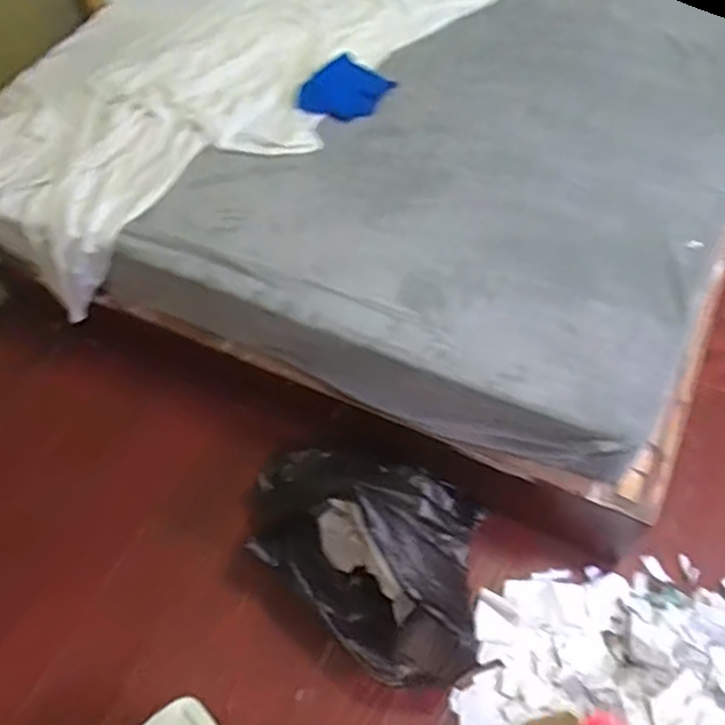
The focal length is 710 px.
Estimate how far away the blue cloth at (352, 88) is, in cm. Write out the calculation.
Edge pixels: (311, 76), (374, 112)
True size ≈ 15.3 cm
Apparent size = √((374 − 311)² + (112 − 76)²) = 73 px
Depth = focal length × true size ÷ apparent size = 710 × 15.3 ÷ 73 = 148.8 cm
